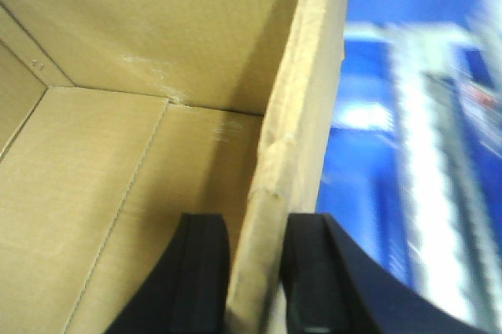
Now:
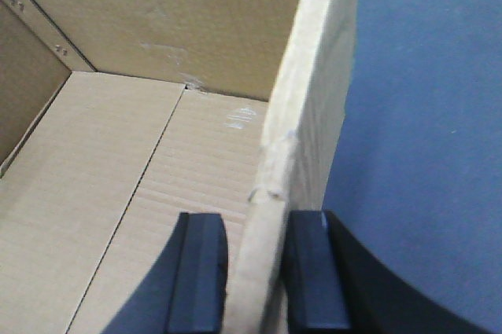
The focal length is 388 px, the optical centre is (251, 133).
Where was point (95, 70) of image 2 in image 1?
[74, 85]
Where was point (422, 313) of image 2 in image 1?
on the gripper
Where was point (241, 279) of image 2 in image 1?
moved
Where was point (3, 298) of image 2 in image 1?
out of view
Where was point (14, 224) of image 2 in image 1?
out of view
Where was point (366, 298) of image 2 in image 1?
on the gripper
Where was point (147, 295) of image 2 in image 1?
on the gripper
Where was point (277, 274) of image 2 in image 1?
on the gripper
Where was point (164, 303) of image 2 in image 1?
on the gripper
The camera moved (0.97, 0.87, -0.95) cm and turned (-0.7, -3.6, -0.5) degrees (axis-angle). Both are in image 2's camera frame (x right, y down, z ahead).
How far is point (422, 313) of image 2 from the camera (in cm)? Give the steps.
In image 1: it moves with the camera, so can't triangulate
Depth ~ 6.5 cm
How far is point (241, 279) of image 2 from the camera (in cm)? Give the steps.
In image 1: it moved, so can't triangulate
Depth ~ 8.4 cm
